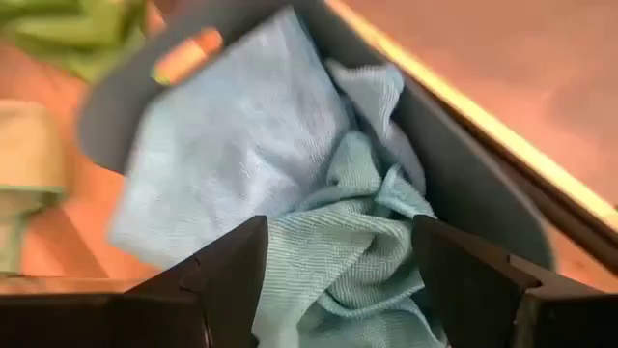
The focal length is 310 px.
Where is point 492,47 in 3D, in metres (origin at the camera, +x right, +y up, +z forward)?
(0.178, 0.126, 0.310)

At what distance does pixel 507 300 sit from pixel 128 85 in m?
0.255

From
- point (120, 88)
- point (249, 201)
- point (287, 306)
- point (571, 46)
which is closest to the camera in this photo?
point (287, 306)

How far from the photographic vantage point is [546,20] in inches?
12.17

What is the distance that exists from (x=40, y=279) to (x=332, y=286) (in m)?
0.319

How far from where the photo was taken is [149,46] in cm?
21.6

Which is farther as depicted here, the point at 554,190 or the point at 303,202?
the point at 554,190

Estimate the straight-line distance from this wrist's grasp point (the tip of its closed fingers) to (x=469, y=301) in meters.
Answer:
0.046

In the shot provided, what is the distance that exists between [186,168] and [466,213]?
0.575 ft

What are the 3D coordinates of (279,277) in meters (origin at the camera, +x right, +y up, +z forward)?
(-0.019, -0.055, 0.164)

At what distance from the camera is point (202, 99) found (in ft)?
0.760

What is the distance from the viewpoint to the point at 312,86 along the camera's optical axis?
0.205m

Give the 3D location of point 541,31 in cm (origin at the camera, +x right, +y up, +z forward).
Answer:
(22.4, 14.1, 30.8)

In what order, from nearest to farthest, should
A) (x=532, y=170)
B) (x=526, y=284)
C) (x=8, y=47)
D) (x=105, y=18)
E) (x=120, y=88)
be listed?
(x=526, y=284) → (x=120, y=88) → (x=532, y=170) → (x=105, y=18) → (x=8, y=47)

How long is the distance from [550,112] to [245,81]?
27.7 cm

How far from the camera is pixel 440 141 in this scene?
0.175 metres

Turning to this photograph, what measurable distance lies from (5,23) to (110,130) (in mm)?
292

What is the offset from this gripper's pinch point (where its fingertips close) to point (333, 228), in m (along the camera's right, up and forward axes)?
(0.000, -0.012, 0.063)

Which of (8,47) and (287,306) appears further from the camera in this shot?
(8,47)

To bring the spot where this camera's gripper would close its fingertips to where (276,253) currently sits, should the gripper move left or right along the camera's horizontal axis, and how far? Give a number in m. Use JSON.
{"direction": "left", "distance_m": 0.031}

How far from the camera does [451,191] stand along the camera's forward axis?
184mm

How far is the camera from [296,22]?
8.59 inches

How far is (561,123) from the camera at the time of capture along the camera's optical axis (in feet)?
0.934

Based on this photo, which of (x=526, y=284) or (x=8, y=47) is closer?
(x=526, y=284)

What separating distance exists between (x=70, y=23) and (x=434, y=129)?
41.6cm

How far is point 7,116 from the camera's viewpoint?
0.305 m

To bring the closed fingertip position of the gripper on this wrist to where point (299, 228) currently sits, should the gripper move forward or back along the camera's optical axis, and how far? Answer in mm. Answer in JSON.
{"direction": "forward", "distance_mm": 65}
